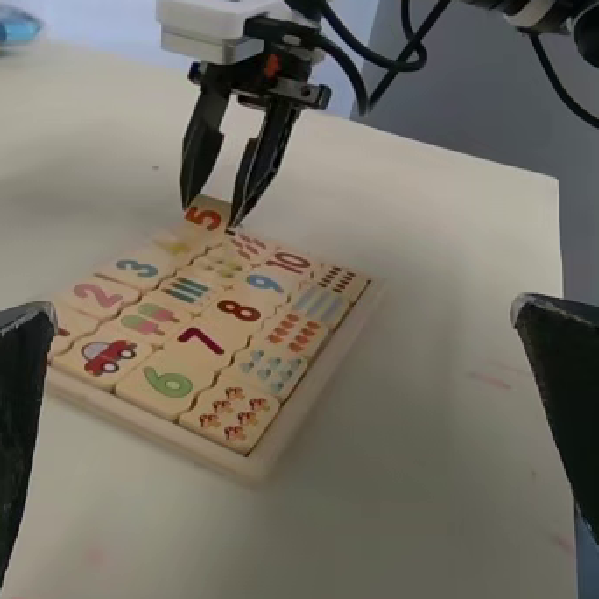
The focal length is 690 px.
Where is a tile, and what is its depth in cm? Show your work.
Location: (232, 412)
Edge pixels: (201, 393), (261, 433)
Span in pixels = √((261 − 201)² + (433 − 393)²) = 72 px
Real span ≈ 2.7 cm
Distance = focal length × real span / span in pixels = 690 × 2.7 / 72 = 25.9 cm
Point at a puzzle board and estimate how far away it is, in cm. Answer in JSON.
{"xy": [205, 342], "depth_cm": 29.5}
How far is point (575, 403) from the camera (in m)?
0.085
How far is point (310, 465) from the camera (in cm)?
24.2
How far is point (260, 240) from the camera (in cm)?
41.0
